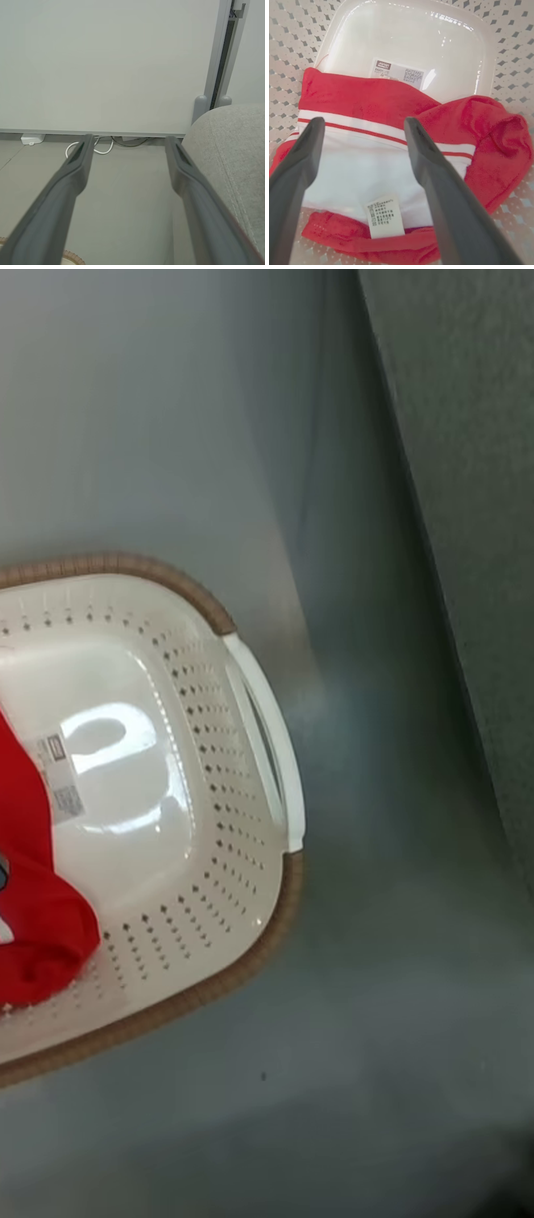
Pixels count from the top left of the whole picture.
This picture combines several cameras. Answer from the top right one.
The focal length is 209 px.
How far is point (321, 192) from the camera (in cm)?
16.8
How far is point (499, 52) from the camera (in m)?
0.201
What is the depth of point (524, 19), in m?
0.169
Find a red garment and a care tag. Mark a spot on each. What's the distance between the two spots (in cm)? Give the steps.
Red garment: pixel (359, 165), depth ~ 17.0 cm
Care tag: pixel (384, 216), depth ~ 16.0 cm
Offset in the image plane ~ 4.2 cm
Depth offset = 17.0 - 16.0 = 1.0 cm
Total distance = sqrt(offset in the image plane**2 + depth offset**2) = sqrt(4.2**2 + 1.0**2) = 4.3 cm
